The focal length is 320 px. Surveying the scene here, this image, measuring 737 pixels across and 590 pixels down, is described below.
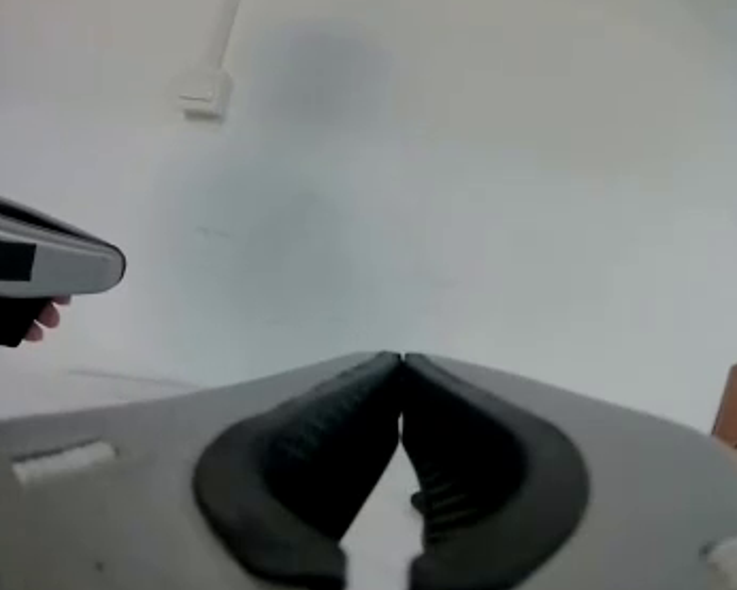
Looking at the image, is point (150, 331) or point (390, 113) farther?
point (150, 331)

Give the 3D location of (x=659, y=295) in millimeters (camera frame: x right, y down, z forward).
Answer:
(779, 54, 697)

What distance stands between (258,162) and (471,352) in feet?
1.896

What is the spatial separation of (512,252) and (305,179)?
44.8 cm

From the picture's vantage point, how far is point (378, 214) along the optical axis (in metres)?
0.600

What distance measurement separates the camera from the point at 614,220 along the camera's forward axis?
637 mm

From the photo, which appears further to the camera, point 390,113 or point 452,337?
point 452,337

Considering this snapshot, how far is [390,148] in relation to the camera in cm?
57.0

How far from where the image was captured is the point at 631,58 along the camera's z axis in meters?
0.534

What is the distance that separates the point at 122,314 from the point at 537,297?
88.6 cm

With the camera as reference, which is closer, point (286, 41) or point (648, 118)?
point (286, 41)

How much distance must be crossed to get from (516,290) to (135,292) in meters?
0.794

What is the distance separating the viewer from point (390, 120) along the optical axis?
557 mm

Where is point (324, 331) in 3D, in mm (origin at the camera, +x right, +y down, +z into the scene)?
(-85, 72, 650)

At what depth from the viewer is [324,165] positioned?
22.54 inches

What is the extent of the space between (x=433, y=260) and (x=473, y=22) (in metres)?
0.542

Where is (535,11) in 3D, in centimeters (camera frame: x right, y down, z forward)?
(39.9, -65.0, 50.0)

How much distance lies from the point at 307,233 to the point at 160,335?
14.85 inches

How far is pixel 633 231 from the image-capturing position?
0.647 metres

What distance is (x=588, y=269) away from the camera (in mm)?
660

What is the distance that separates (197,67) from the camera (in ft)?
1.666
